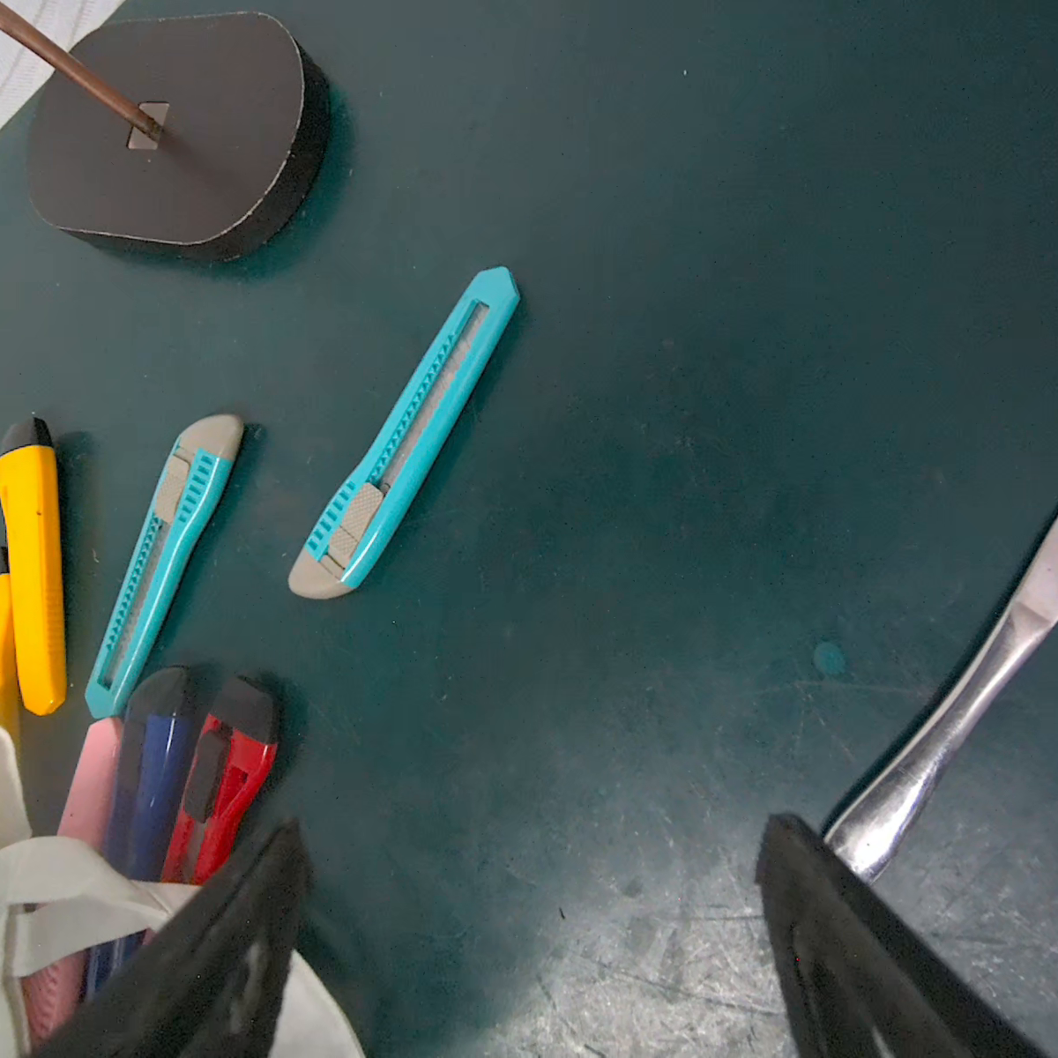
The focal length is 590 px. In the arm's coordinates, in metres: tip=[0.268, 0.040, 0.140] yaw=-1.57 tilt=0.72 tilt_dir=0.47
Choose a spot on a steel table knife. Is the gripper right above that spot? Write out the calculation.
Steel table knife: at (1051, 584)
Going straight down, the gripper lands at: (649, 731)
Error right in the picture ≈ 0.123 m
Error up in the picture ≈ 0.049 m
Picture right, in the arm's axes = (cos(yaw), sin(yaw)) = (cos(-1.57), sin(-1.57)) = (0.001, -1.000)
Picture up, in the arm's axes = (-sin(yaw), cos(yaw)) = (1.000, 0.001)
Move = error right · picture right + error up · picture up = 0.123 · (0.001, -1.000) + 0.049 · (1.000, 0.001) = (0.049, -0.123) m
New position = tip + move = (0.268, 0.040) + (0.049, -0.123) = (0.317, -0.083) m
Distance to move = √(0.049² + (-0.123)²) = 0.132 m
Lined up (within 0.02 m)? 0.132 ≥ 0.02, so no
